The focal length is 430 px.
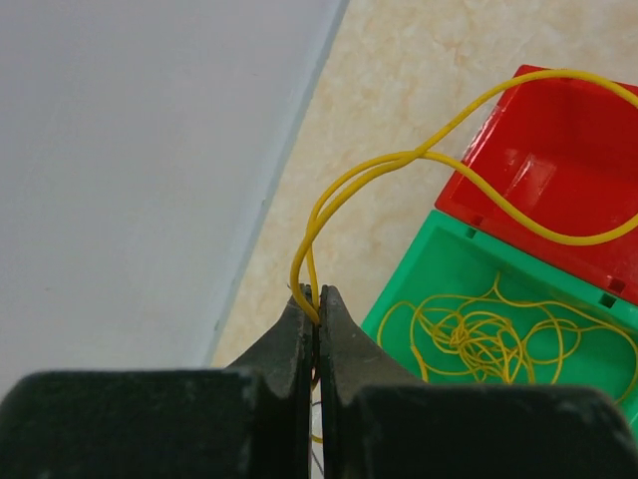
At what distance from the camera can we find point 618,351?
0.290m

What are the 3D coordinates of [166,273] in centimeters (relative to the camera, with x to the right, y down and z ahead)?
(-17.1, 3.9, 48.3)

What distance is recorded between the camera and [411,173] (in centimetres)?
42.4

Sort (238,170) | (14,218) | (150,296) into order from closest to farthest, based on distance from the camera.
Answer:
(14,218)
(150,296)
(238,170)

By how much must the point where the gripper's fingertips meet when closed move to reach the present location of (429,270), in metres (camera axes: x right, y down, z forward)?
(0.085, 0.005, 0.182)

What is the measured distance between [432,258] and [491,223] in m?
0.056

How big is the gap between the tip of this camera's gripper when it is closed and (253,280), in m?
0.367

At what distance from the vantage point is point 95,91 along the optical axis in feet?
1.251

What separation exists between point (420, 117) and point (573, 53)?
14.0 cm

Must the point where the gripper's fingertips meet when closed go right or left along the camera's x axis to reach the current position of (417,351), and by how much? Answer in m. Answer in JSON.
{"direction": "right", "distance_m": 0.077}

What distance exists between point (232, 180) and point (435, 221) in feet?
0.934

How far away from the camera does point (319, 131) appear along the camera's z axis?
0.512 metres

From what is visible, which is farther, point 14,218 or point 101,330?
point 101,330

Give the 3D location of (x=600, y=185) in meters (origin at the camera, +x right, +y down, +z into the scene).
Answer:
(0.214, -0.041, 0.325)

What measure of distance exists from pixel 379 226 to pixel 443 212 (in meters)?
0.121

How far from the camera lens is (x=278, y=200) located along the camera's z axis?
51.9 centimetres

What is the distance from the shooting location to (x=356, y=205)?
452 mm

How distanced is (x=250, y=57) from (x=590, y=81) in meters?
0.354

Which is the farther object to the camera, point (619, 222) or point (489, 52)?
point (489, 52)

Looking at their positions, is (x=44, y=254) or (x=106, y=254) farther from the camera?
(x=106, y=254)

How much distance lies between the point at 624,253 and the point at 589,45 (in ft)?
0.596

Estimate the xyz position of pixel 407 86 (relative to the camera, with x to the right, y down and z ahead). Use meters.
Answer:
(0.093, -0.162, 0.456)

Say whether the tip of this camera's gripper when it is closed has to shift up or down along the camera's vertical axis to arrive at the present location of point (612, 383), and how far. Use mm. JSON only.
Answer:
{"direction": "down", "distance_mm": 77}

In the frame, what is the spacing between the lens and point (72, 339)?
1.379ft

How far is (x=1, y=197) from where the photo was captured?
1.138 feet

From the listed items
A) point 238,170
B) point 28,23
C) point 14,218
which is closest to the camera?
point 28,23

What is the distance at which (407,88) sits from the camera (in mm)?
455
